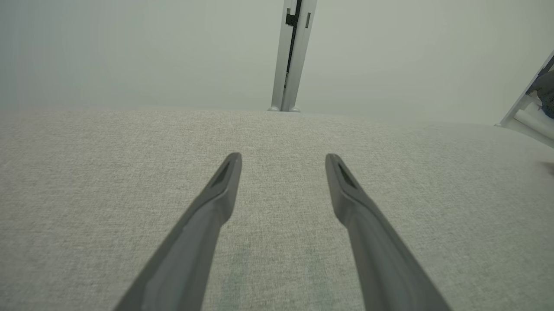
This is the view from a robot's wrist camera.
Between the point at (468, 214) and the point at (363, 249), the one that lies farther from the camera is the point at (468, 214).
Seen from the camera, the point at (79, 272) lies at a depth of 4.6 inches.
In this photo, of the point at (75, 150) and the point at (216, 214), the more distant one is the point at (75, 150).
Seen from the camera, the point at (361, 41) lies at a depth of 23.1 inches.
